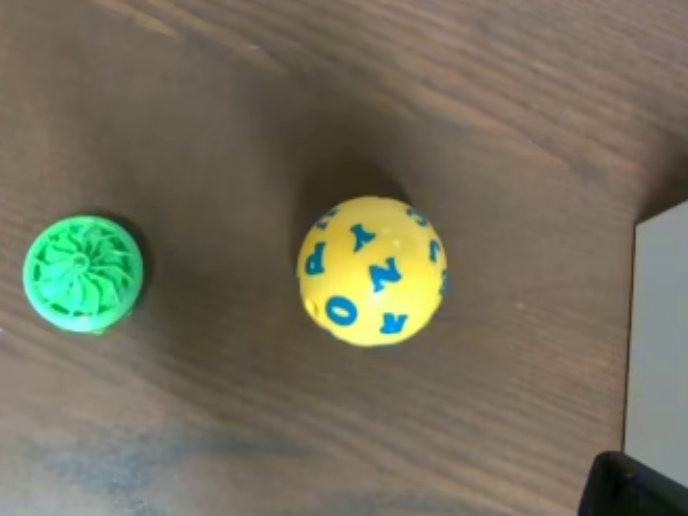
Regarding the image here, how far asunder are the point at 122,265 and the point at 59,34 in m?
0.14

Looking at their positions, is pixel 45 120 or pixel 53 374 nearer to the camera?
pixel 53 374

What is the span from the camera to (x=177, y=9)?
35.7 centimetres

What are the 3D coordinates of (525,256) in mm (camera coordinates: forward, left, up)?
(367, -91, 1)

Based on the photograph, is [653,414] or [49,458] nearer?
[49,458]

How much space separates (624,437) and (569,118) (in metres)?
0.17

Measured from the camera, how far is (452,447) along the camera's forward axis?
1.088ft

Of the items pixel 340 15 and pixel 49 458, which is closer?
pixel 49 458

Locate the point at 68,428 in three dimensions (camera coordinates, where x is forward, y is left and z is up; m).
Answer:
(0.291, 0.123, -0.077)

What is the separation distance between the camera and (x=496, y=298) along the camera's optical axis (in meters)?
0.36

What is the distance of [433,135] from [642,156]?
120 mm

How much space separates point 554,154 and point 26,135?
27.9 centimetres

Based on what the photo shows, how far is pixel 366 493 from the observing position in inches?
12.46

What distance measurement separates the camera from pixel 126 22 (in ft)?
1.14

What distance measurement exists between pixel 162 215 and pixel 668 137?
0.932 feet

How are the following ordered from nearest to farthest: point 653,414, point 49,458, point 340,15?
point 49,458 → point 653,414 → point 340,15

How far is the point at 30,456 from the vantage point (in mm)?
284

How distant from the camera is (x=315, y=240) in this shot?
29.0 centimetres

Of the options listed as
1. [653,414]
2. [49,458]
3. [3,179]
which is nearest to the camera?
[49,458]

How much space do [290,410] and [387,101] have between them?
0.17 meters

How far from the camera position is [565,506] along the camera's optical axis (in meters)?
0.34

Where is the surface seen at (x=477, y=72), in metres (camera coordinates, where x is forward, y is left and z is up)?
(0.390, -0.072, 0.103)

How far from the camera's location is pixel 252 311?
325 millimetres
